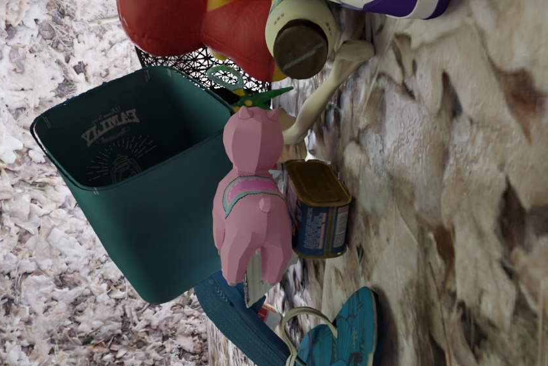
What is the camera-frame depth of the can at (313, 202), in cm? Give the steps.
Edge pixels: (316, 159), (316, 258)
True span parallel to the image plane: about 9.7 cm
Apparent span = 258 - 159 = 99 px
Focal length: about 590 px
Depth = focal length * true span / apparent span = 590 * 9.7 / 99 = 57.8 cm
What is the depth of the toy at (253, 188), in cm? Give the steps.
Edge pixels: (260, 108), (267, 283)
True span parallel to the image plane: about 16.6 cm
Apparent span = sqrt((267 - 260)^2 + (283 - 108)^2) = 175 px
Depth = focal length * true span / apparent span = 590 * 16.6 / 175 = 56.0 cm
